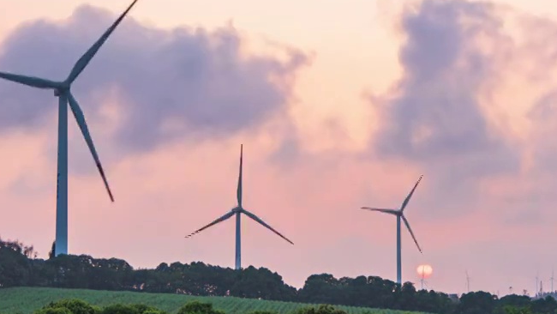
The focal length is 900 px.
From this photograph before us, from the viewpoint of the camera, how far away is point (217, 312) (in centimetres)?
4607

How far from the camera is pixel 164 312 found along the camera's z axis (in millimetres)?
47273

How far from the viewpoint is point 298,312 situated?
4562cm

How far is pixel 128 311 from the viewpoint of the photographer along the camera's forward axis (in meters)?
45.6

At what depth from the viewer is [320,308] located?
45789 millimetres
